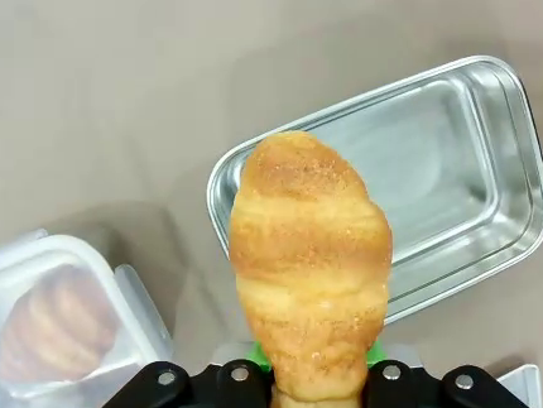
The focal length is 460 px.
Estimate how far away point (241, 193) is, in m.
0.112
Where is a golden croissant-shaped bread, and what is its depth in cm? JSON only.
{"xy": [310, 235], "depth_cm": 10.4}
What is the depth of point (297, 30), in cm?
26.6
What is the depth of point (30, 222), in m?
0.268
